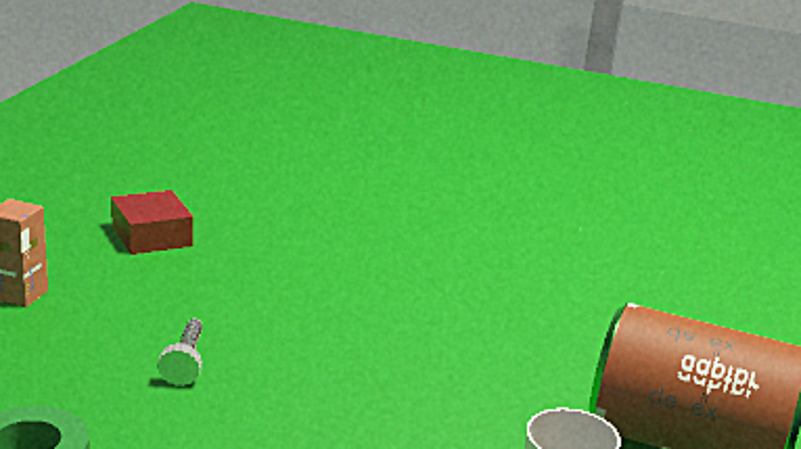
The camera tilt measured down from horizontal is 25°.
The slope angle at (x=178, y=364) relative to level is 89°.
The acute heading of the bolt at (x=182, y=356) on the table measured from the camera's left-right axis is 88°.
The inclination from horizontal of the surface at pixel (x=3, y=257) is 90°.
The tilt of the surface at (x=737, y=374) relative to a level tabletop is 40°.
